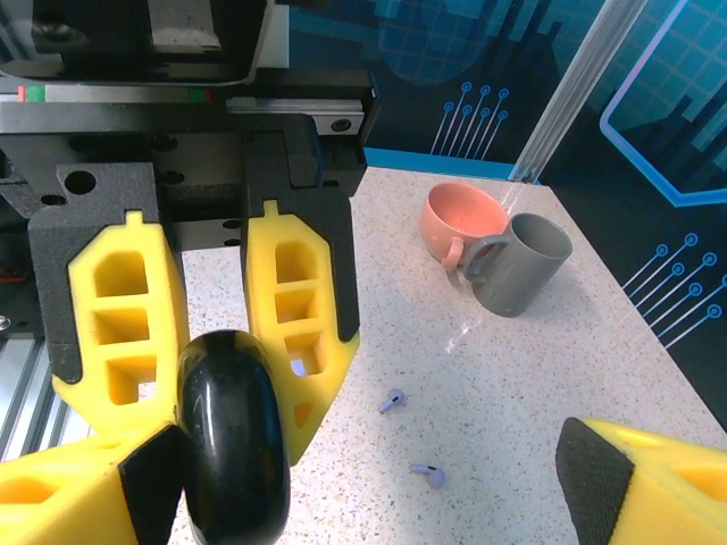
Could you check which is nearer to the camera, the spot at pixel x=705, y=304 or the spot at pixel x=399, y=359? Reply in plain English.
The spot at pixel x=399, y=359 is in front.
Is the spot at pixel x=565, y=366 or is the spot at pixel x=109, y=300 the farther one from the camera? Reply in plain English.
The spot at pixel x=565, y=366 lies farther out.
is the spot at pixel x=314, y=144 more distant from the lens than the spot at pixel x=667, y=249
No.
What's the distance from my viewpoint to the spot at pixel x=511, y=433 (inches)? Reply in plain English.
18.5 in or so.
